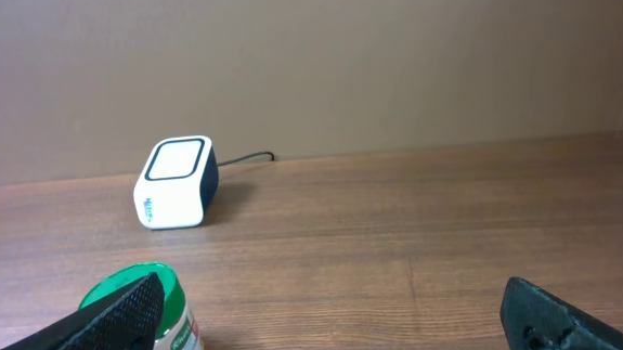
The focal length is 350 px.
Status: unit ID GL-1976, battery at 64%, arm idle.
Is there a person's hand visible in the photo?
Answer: No, there isn't a hand anywhere in view.
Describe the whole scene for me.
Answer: A brown wood-grain surface runs back to a plain beige wall. A white and dark boxy device with a cable behind it sits toward the left, and a round container with a green top is in the lower left. Dark gripper fingertips show at the bottom left and right edges.
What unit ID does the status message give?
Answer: The unit ID is GL-1976.
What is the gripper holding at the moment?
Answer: Nothing.
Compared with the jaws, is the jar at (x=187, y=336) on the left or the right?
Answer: left
